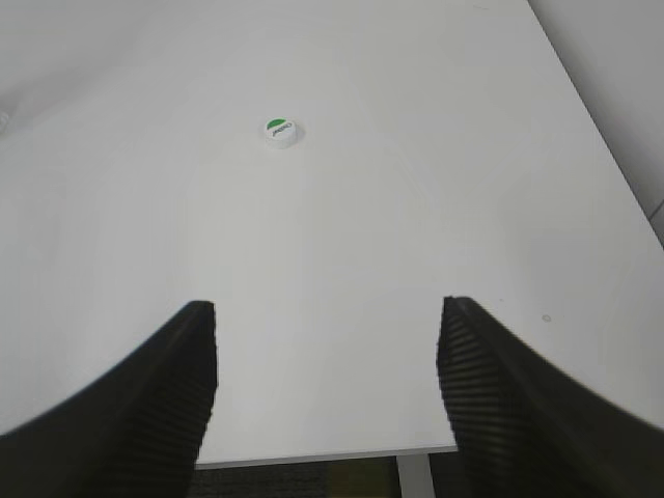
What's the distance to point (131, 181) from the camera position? roughly 50.0 cm
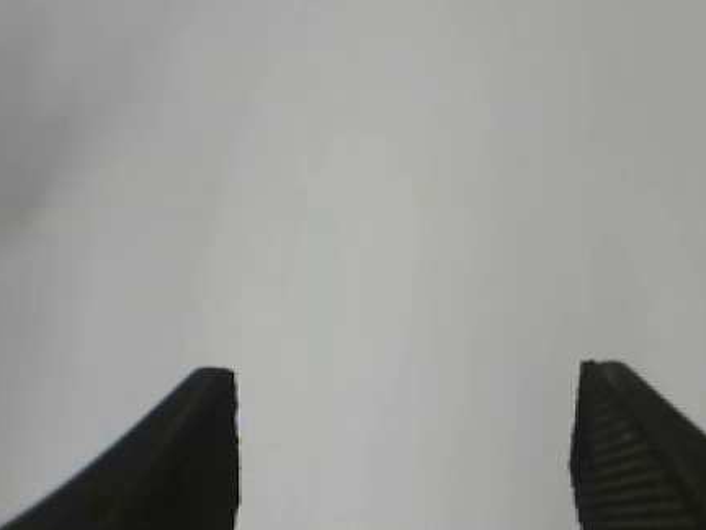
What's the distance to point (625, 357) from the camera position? roughly 42.8 cm
